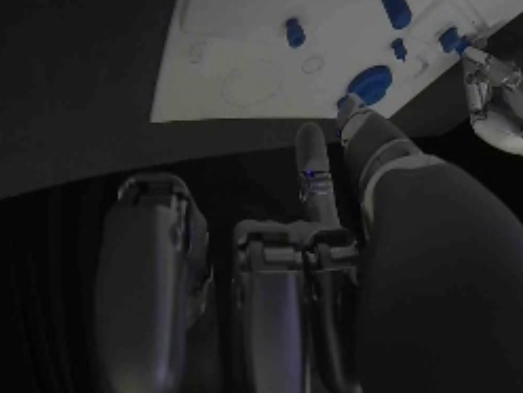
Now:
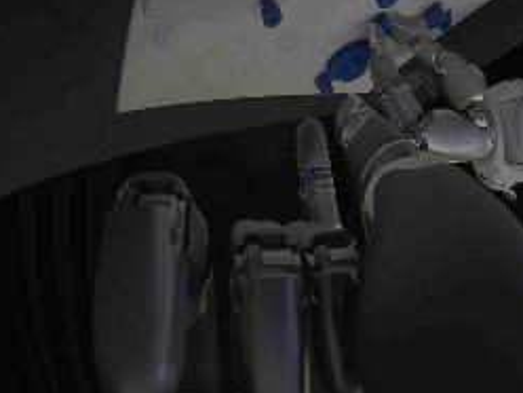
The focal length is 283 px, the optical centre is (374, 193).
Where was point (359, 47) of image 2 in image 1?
[378, 72]
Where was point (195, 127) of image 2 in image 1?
[223, 144]
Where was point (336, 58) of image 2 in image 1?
[356, 81]
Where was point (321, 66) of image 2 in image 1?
[343, 89]
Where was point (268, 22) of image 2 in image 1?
[293, 43]
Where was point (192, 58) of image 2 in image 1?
[223, 75]
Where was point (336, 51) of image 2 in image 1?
[356, 75]
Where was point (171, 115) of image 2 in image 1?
[201, 129]
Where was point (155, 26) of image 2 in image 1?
[190, 42]
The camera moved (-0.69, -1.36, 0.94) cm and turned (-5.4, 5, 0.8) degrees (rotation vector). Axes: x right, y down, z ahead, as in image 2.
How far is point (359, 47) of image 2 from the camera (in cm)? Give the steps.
Same point in image 1: (378, 72)
Lens distortion: too large to triangulate
Depth: about 30.0 cm
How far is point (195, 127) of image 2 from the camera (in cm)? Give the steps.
Same point in image 1: (223, 144)
Lens distortion: too large to triangulate
Depth: about 28.2 cm
